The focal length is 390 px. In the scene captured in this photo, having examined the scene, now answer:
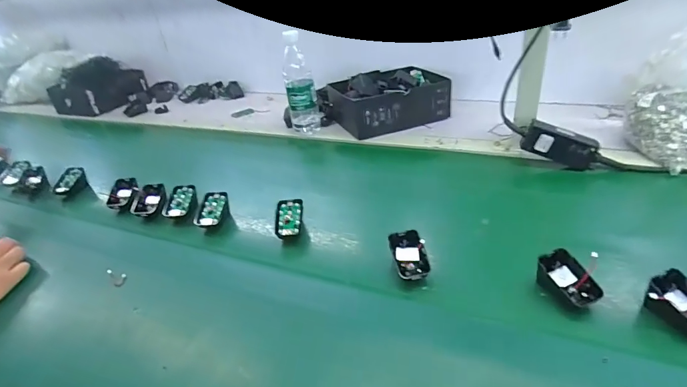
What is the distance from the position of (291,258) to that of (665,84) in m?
0.714

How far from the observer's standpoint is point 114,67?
1.303m

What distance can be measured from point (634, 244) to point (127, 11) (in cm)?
158.3

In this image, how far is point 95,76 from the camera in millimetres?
1283

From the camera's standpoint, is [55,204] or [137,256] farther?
[55,204]

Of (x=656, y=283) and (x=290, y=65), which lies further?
(x=290, y=65)

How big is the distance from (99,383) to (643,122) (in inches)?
34.53

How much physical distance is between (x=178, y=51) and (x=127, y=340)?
115.3 cm

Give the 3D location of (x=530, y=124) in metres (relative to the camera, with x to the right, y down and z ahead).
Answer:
(0.328, -0.121, 0.686)

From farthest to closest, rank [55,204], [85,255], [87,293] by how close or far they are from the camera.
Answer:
[55,204], [85,255], [87,293]

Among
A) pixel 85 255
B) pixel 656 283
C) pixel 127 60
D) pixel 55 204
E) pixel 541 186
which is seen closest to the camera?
pixel 656 283

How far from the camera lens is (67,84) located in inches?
51.78

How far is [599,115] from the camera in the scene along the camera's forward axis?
84.2cm

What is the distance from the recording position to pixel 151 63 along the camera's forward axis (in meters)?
1.447

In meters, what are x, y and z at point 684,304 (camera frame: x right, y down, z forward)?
(0.367, 0.120, 0.421)

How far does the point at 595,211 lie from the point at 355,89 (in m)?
0.547

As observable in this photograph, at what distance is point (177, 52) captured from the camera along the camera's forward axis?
1364 mm

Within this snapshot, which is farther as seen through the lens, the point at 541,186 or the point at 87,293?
the point at 541,186

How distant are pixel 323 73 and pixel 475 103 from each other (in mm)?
388

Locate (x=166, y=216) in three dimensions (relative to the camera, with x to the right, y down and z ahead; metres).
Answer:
(-0.307, 0.040, 0.678)

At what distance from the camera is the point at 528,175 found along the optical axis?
0.692 metres

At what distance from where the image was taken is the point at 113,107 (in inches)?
51.62

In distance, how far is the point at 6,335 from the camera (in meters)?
0.513
